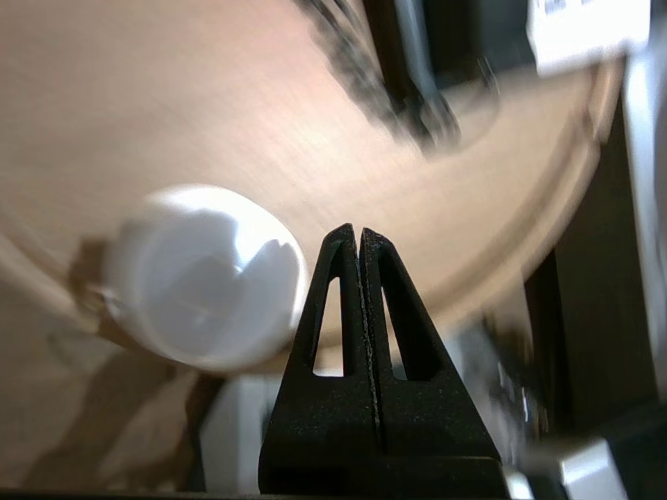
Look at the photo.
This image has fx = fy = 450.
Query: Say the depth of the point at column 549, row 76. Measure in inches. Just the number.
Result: 10.8
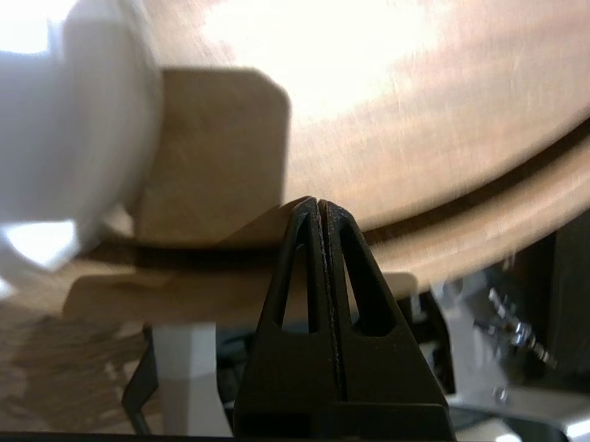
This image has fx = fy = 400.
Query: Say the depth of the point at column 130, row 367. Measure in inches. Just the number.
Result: 31.8
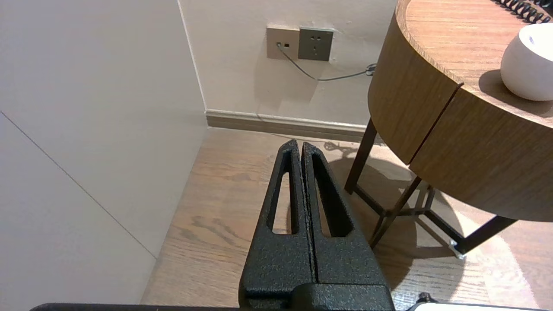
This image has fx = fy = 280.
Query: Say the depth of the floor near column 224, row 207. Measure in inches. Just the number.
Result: 36.8
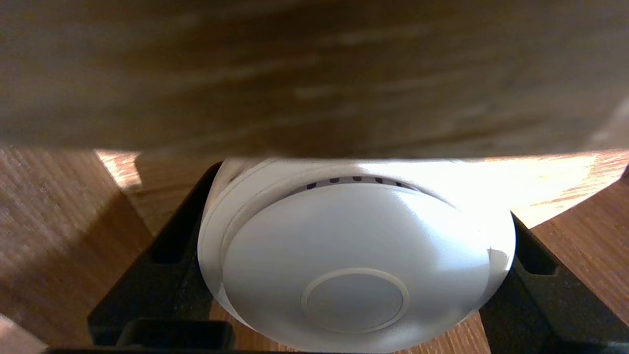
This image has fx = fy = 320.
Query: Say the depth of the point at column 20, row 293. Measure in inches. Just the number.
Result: 3.7
